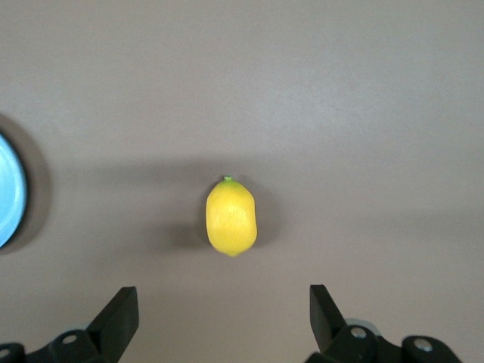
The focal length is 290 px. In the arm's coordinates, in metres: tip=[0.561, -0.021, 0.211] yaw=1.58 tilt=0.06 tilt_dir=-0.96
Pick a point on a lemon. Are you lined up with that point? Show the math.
Lemon: at (231, 218)
Spot straight below the gripper: (238, 219)
Offset right in the picture ≈ -0.007 m
Offset up in the picture ≈ 0.002 m
Picture right, in the arm's axes = (cos(yaw), sin(yaw)) = (cos(1.58), sin(1.58)) = (-0.009, 1.000)
Picture up, in the arm's axes = (-sin(yaw), cos(yaw)) = (-1.000, -0.009)
Move = offset right × picture right + offset up × picture up = -0.007 × (-0.009, 1.000) + 0.002 × (-1.000, -0.009) = (-0.002, -0.007) m
Target = tip + move = (0.561, -0.021) + (-0.002, -0.007) = (0.559, -0.028) m
Distance to move = √((-0.002)² + (-0.007)²) = 0.007 m
Lined up (within 0.02 m)? 0.007 < 0.02, so yes
